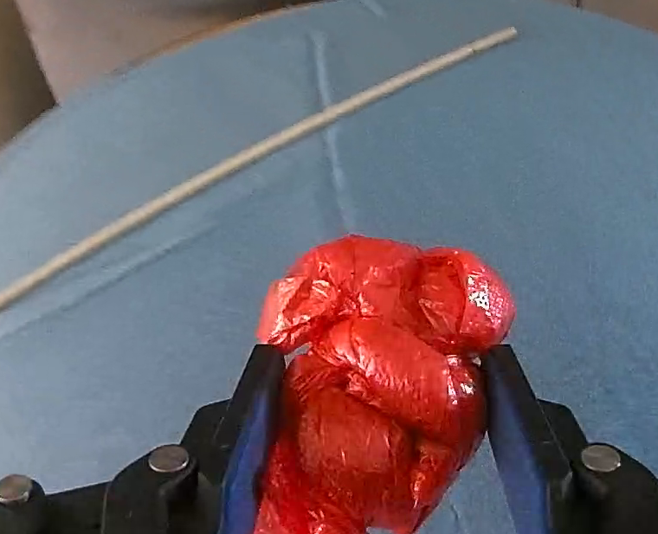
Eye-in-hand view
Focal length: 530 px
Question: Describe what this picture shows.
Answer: A gripper with black and blue fingers holds a crumpled, shiny red plastic bag above a blue surface with a long, thin, pale stick lying on it.

Question: Which one is more in the foreground, the point at (570,9) or the point at (233,221)? Format: JSON
Answer: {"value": "point at (233,221)"}

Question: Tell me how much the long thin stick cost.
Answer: Can't tell its price from the photo.

Question: Report the depth value at the crumpled red plastic bag at pixel (379,390). Measure in centimetres. Format: JSON
Answer: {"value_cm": 10}

Question: how far away is the long thin white stick at pixel (231,164) from the camera in this shot
Measure in centimetres. Format: JSON
Answer: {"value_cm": 41}

Question: Estimate how far from the lens the round blue table at pixel (596,165) is. Measure in centimetres. Format: JSON
Answer: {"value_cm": 35}

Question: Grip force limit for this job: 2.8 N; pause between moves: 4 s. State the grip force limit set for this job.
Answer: The grip force limit is 2.8 N.

